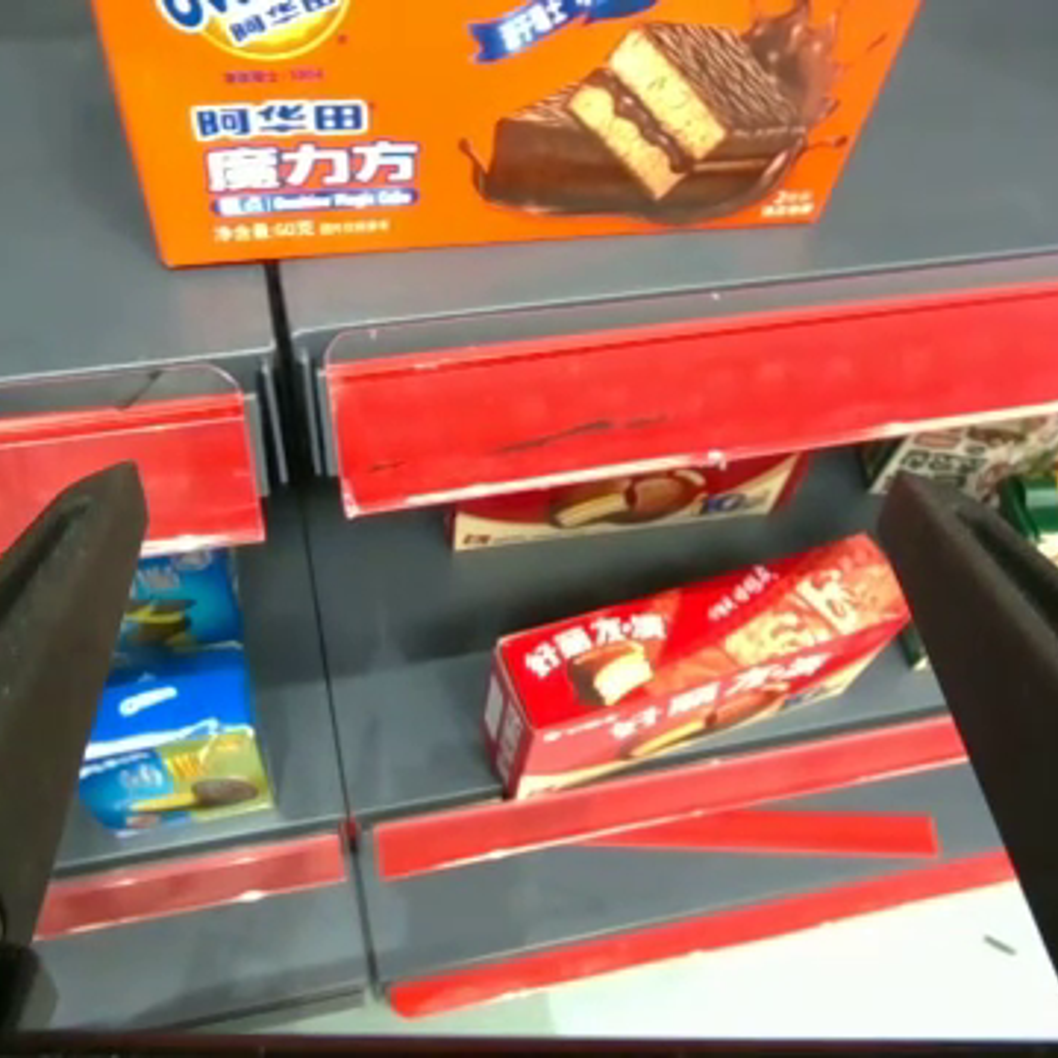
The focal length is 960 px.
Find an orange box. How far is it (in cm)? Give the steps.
Position in the image: (354, 127)
Endpoints: (127, 132), (859, 132)
Size in pixels = 859 - 127 = 732 px
Actual size ~ 18.5 cm
Distance = focal length * actual size / size in pixels = 960 * 18.5 / 732 = 24.3 cm
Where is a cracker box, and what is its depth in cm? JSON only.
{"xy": [674, 665], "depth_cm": 53.5}
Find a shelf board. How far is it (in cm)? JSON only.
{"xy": [418, 603], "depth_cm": 66.5}
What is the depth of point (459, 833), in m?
0.60
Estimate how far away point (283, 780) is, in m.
0.60
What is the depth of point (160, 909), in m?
0.58
